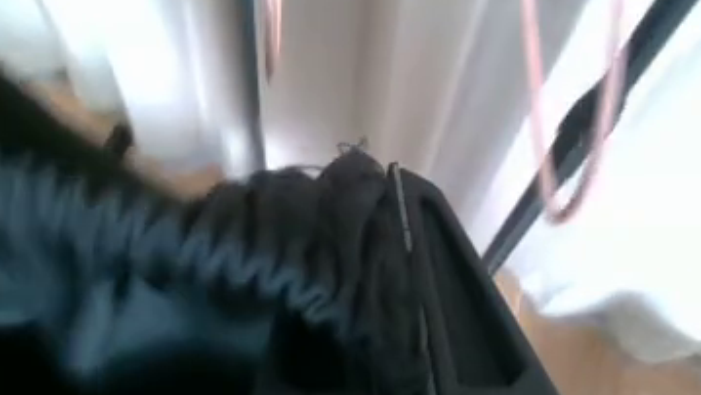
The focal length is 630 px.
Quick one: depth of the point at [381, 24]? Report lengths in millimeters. approximately 767 millimeters
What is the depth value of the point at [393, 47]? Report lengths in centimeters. approximately 75.7 centimeters
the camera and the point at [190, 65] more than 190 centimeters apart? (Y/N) N
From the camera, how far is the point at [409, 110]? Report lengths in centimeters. approximately 89.4 centimeters
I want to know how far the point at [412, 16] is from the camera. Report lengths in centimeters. approximately 72.7 centimeters
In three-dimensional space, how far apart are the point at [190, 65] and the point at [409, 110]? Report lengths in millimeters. approximately 431 millimeters
